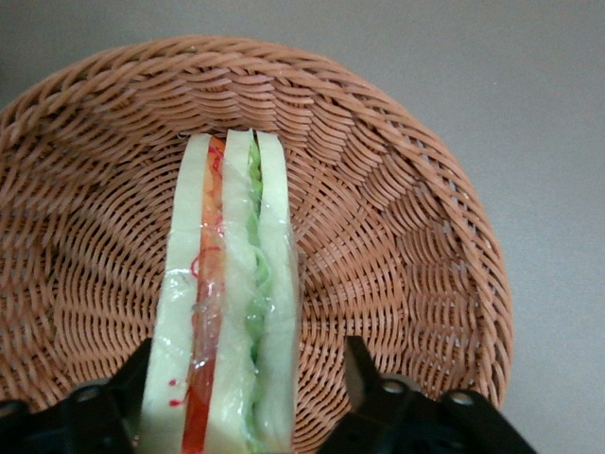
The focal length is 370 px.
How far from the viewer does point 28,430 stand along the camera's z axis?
9.9 cm

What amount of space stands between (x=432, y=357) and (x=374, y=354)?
3.4cm

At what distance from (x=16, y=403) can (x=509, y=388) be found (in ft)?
0.867

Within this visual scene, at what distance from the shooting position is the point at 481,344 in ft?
0.586

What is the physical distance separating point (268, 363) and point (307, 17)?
0.625ft

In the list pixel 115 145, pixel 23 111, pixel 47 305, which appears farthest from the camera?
pixel 47 305

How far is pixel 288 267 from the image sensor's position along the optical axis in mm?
146

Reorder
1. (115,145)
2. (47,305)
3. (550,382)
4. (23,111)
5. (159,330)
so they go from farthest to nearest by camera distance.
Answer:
1. (550,382)
2. (47,305)
3. (115,145)
4. (23,111)
5. (159,330)

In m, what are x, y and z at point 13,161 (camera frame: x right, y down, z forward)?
(-0.139, -0.034, 0.174)

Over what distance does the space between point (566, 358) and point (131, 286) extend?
0.919 feet

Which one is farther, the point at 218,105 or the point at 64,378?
the point at 64,378

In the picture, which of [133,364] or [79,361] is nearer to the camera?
[133,364]

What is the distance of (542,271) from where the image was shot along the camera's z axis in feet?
0.758

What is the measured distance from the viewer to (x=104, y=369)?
0.225 m

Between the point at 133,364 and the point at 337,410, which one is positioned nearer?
the point at 133,364

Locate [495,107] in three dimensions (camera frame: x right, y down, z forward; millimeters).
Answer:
(114, -74, 217)

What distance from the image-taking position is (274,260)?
0.473 feet

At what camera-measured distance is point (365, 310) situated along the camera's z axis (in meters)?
0.216

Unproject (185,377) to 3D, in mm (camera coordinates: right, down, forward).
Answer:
(-36, 44, 111)

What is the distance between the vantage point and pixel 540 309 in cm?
23.4

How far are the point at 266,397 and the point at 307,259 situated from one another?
10.6cm

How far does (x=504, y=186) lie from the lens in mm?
223

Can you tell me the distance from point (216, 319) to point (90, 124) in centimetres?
12.6
